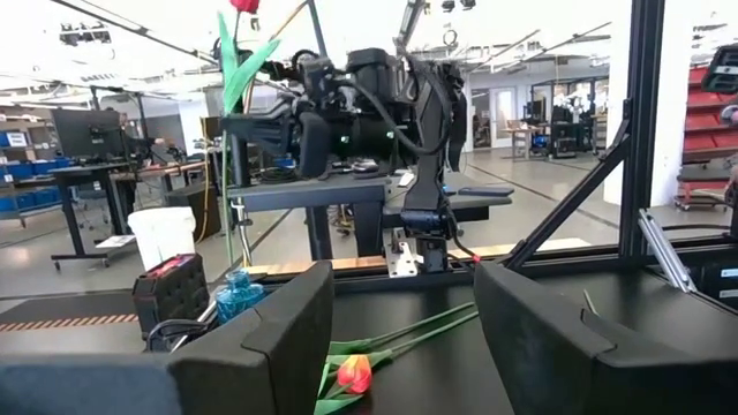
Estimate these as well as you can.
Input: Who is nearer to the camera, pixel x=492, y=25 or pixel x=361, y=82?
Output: Pixel x=361, y=82
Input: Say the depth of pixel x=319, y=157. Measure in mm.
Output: About 378 millimeters
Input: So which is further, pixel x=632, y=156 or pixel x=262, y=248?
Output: Pixel x=262, y=248
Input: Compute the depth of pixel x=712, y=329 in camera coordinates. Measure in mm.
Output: About 460 millimeters
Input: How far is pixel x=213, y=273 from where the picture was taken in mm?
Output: About 2990 millimeters
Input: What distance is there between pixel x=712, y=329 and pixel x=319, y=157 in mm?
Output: About 523 millimeters
